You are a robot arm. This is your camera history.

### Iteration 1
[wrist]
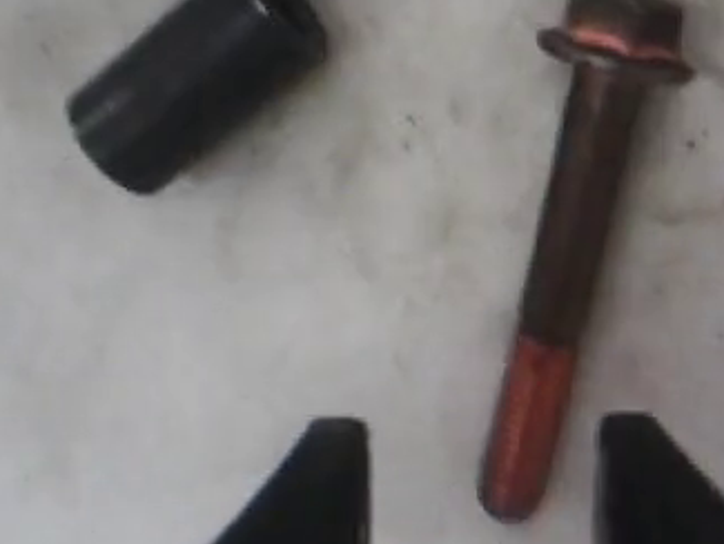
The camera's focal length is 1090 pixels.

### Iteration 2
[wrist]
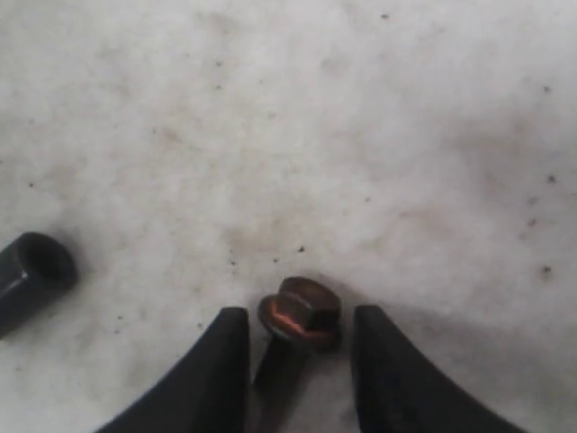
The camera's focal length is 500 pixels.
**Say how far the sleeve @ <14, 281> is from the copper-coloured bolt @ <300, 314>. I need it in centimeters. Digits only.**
6.9

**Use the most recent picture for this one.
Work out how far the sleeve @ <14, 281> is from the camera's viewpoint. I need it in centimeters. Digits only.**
12.4

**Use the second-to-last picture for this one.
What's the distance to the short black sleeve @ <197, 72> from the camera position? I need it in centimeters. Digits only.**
14.7

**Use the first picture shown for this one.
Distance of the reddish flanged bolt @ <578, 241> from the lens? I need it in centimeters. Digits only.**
14.1

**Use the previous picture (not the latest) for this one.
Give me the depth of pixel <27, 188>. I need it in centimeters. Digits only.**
17.6

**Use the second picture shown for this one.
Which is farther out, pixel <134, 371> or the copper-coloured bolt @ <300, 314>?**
pixel <134, 371>

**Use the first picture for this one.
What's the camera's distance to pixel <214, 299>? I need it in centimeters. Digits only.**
17.1

